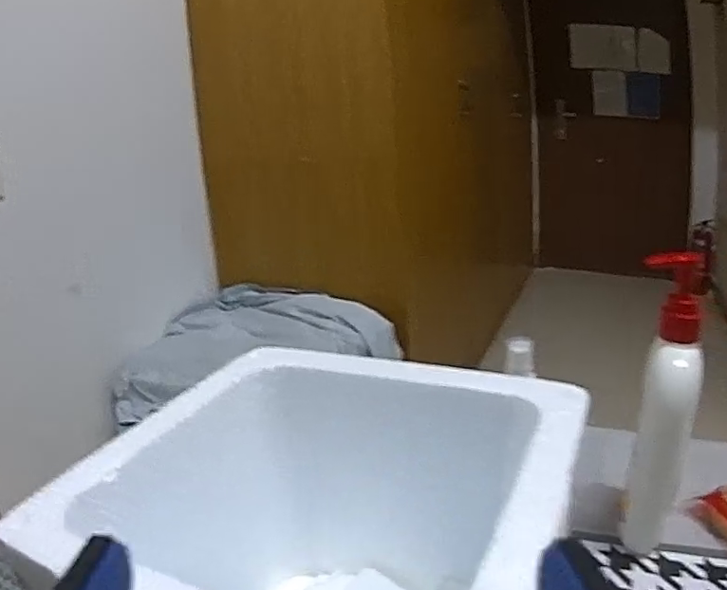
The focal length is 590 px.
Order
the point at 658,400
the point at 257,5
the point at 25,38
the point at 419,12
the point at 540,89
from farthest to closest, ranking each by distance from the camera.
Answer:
the point at 540,89 → the point at 419,12 → the point at 257,5 → the point at 25,38 → the point at 658,400

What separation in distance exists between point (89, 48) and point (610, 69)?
3166 mm

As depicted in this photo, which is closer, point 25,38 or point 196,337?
point 25,38

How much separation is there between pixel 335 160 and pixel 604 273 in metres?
2.808

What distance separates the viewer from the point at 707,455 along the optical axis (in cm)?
43.3

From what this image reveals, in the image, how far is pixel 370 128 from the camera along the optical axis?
4.585 feet

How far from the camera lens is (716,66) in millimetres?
2944

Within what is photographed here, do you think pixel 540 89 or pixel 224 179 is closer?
pixel 224 179

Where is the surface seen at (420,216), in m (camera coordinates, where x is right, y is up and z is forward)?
(0.157, 0.217, 1.588)

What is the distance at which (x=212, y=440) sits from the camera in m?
0.253

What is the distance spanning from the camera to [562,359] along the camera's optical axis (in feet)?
8.010

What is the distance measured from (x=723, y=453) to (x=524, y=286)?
3094 mm

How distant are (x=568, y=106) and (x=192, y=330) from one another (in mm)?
2976

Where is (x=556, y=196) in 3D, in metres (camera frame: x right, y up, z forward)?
(1.272, 0.676, 3.681)

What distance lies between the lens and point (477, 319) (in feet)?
7.608

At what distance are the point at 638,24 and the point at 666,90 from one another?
1.504 feet

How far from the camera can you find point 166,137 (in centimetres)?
147.1

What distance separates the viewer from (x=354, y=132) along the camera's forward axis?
4.648 feet

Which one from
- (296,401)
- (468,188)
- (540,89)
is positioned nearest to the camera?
(296,401)

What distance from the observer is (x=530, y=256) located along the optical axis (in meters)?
3.588

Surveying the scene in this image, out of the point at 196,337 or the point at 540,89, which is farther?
the point at 540,89

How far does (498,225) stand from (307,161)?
4.507 feet

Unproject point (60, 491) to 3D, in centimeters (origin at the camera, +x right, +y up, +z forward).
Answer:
(-11.2, -7.0, 18.5)
